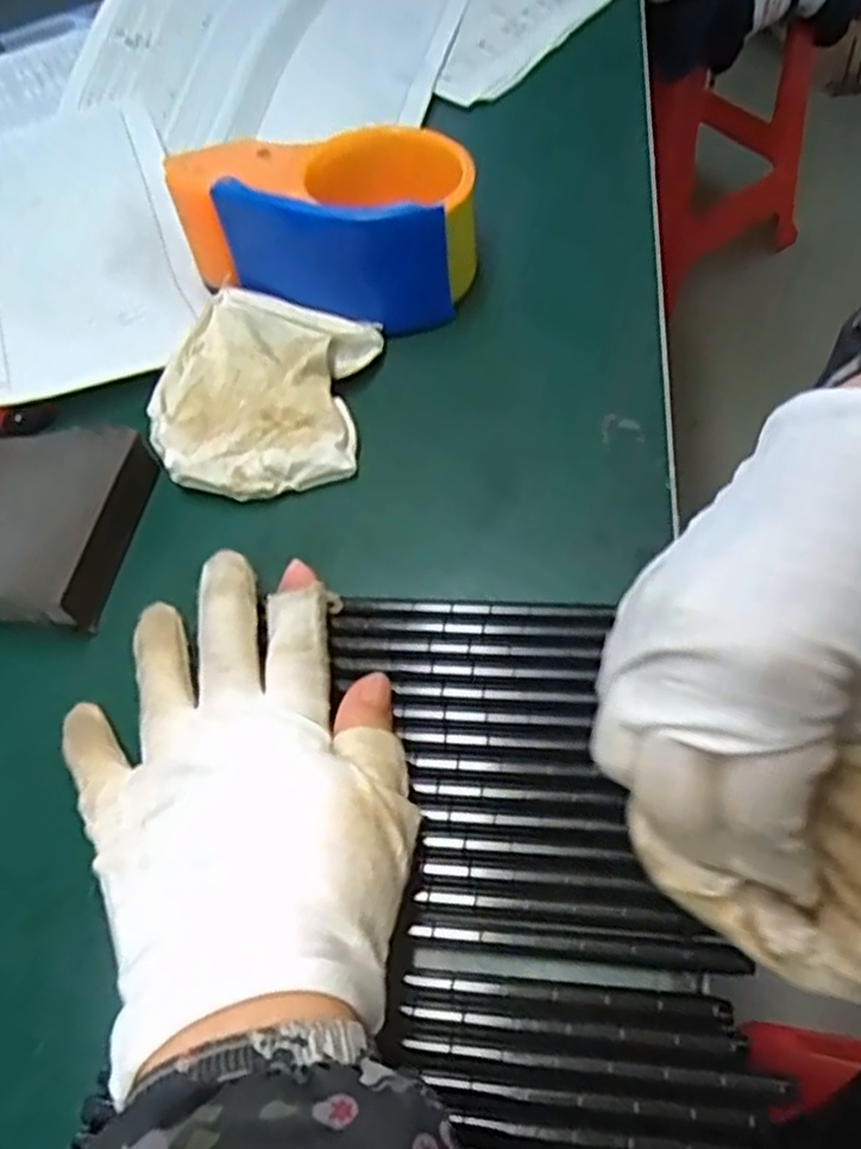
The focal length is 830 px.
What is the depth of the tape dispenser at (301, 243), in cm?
37.3
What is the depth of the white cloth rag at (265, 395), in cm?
35.1
